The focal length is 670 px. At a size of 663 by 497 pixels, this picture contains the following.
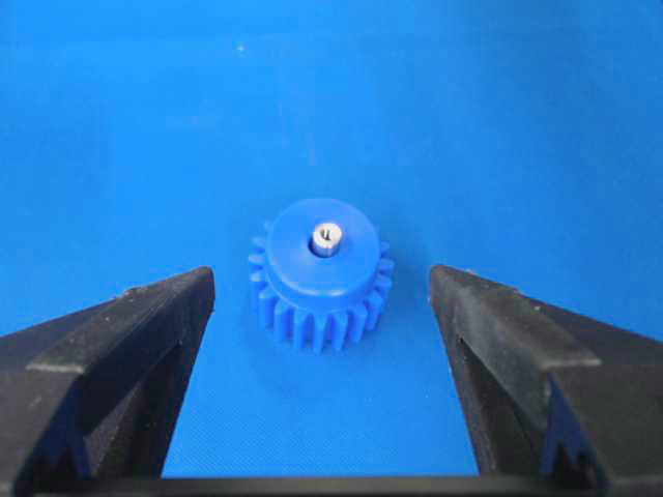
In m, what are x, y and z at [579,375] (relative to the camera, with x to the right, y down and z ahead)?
(0.034, 0.016, 0.090)

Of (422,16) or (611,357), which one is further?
(422,16)

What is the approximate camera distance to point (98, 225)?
0.328 metres

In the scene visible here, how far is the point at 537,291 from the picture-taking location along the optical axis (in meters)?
0.326

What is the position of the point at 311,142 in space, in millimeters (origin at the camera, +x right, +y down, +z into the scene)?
(-9, -62, 362)

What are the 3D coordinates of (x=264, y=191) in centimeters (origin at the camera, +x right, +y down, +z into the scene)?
(-3.2, -3.4, 34.5)

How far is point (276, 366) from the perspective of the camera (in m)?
0.299

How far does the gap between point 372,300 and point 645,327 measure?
136 millimetres

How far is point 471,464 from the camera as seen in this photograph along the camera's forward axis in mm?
283

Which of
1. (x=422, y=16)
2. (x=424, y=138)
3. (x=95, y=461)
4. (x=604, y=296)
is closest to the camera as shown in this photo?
(x=95, y=461)

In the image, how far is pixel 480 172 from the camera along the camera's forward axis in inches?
14.15

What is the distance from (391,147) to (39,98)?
0.631 feet

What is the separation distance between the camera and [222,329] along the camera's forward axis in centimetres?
30.6

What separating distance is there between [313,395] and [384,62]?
0.206 m

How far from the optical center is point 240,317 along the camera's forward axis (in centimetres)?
31.0

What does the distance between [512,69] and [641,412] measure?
35.2cm

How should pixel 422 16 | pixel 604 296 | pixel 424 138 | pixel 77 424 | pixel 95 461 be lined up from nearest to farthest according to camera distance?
pixel 77 424 → pixel 95 461 → pixel 604 296 → pixel 424 138 → pixel 422 16

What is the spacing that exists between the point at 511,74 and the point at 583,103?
4.5 cm

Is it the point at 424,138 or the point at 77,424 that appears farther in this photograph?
the point at 424,138

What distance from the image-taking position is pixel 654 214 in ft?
1.157

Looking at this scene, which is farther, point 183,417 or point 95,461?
point 183,417

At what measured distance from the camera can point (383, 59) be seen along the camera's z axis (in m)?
0.396

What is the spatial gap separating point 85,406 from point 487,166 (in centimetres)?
30.3
